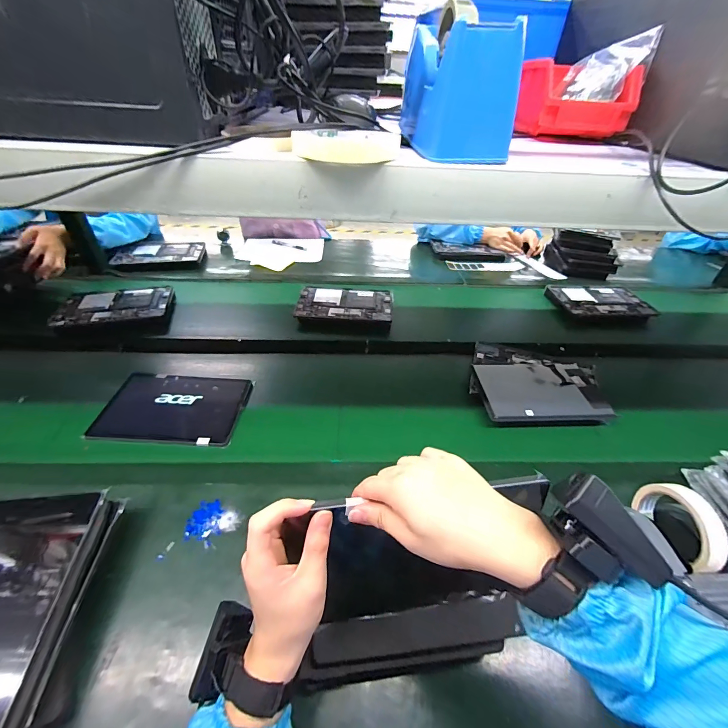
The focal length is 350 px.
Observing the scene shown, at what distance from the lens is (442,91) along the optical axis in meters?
0.28

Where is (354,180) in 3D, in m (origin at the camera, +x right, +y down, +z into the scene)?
(-0.008, -0.161, 0.305)

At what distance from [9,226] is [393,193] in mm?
1472

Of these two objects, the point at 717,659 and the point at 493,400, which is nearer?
the point at 717,659

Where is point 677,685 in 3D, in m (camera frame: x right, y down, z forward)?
(0.190, 0.195, 0.211)

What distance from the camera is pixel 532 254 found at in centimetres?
131.4

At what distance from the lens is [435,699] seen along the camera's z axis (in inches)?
15.50

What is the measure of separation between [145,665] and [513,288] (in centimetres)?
121.6

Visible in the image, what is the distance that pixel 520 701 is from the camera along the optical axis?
1.285ft

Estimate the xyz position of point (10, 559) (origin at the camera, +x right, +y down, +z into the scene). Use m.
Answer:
(-0.814, 0.450, 0.800)

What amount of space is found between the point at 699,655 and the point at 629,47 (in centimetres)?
59.8

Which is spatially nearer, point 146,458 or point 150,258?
point 146,458

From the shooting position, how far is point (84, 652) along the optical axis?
0.40 meters

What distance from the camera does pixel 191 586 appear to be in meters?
0.46

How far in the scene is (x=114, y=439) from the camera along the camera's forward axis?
1.997 ft

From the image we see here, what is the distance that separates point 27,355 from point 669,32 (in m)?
1.61

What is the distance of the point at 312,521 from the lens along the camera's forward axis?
0.954 feet

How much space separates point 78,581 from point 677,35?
2.965ft

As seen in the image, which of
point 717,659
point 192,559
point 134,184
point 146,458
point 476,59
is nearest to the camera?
point 717,659

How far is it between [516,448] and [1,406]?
38.17 inches

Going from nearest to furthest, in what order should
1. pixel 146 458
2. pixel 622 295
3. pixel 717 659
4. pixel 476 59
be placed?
1. pixel 717 659
2. pixel 476 59
3. pixel 146 458
4. pixel 622 295

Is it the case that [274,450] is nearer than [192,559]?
No

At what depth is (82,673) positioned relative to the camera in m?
0.39
